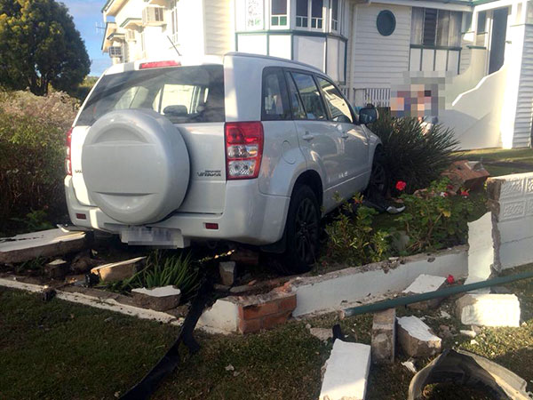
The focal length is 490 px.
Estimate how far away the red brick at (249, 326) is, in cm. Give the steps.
Opposite edges: (238, 329), (260, 324)
Physical size ≈ 16.2 cm
Size in the image = √((260 - 238)² + (329 - 324)²) = 23 px
Distance = focal length × physical size / size in the image = 490 × 16.2 / 23 = 345.1 cm
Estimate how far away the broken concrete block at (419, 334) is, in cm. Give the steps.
Opposite edges: (397, 339), (442, 339)
Physical size ≈ 29.0 cm
Size in the image = 442 - 397 = 45 px
Distance = focal length × physical size / size in the image = 490 × 29.0 / 45 = 315.8 cm
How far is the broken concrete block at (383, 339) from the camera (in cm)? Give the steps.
Opposite edges: (384, 310), (382, 362)
Physical size ≈ 33.0 cm
Size in the image = √((384 - 382)² + (362 - 310)²) = 52 px
Distance = focal length × physical size / size in the image = 490 × 33.0 / 52 = 311.0 cm
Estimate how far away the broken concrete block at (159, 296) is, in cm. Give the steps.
Opposite edges: (133, 301), (181, 296)
Physical size ≈ 37.9 cm
Size in the image = √((181 - 133)² + (301 - 296)²) = 48 px
Distance = focal length × physical size / size in the image = 490 × 37.9 / 48 = 386.9 cm
